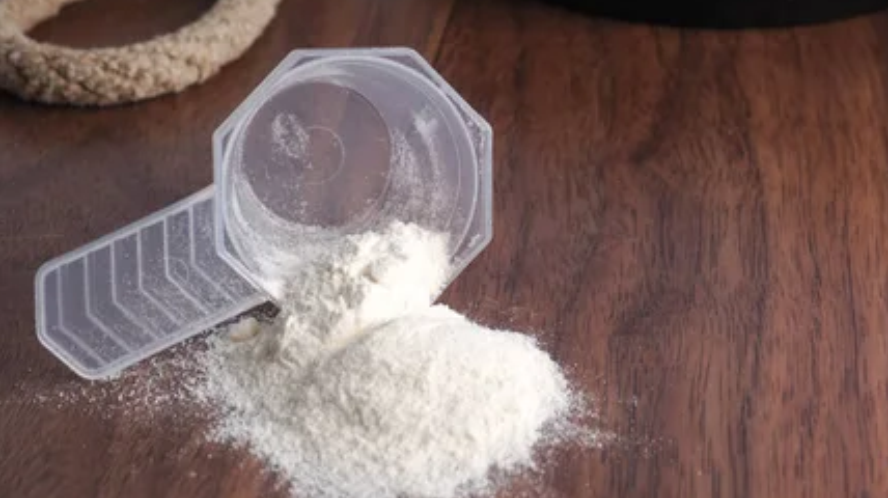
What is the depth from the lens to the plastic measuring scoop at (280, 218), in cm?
45.5
